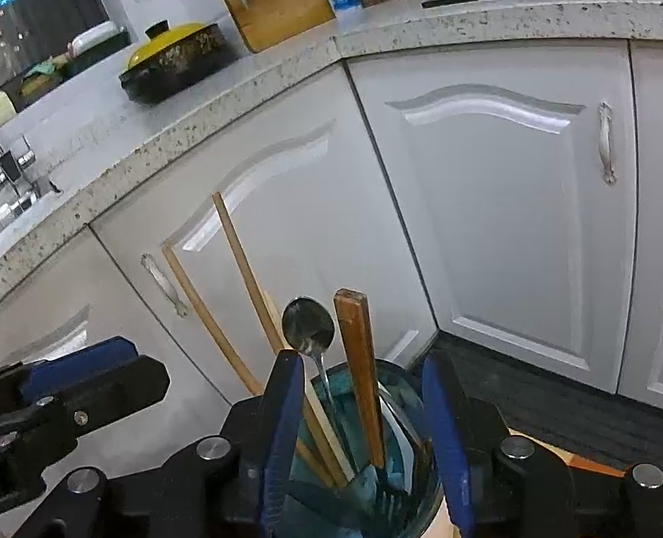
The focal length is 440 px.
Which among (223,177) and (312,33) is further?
(312,33)

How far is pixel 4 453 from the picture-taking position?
8.7 cm

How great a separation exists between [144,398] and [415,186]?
68.5cm

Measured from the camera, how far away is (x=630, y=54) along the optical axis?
353 mm

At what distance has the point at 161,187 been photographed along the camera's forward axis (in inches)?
21.01

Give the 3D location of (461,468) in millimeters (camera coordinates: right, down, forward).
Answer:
(25, 39, 77)

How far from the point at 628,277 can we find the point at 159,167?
662mm

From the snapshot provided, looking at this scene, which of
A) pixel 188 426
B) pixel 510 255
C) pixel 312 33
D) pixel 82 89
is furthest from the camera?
pixel 82 89

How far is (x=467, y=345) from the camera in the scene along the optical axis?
1019 millimetres

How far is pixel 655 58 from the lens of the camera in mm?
329

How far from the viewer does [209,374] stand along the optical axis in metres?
0.654

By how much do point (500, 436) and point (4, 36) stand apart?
1.331 metres

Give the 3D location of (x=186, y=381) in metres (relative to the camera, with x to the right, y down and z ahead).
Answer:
(-0.220, 0.171, 0.630)

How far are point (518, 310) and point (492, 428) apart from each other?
76.9 centimetres

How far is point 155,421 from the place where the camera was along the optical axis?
0.606 m

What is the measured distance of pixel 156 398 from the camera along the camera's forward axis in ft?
0.500

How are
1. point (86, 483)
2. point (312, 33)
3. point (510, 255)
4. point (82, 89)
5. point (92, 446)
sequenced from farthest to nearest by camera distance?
point (82, 89)
point (312, 33)
point (510, 255)
point (92, 446)
point (86, 483)

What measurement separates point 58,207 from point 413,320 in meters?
0.759

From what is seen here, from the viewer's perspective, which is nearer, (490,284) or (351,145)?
(351,145)

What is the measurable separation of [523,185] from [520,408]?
1.646 feet

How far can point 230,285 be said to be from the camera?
2.113ft

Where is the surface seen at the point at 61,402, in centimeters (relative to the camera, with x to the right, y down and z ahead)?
(-9.1, 4.5, 12.3)
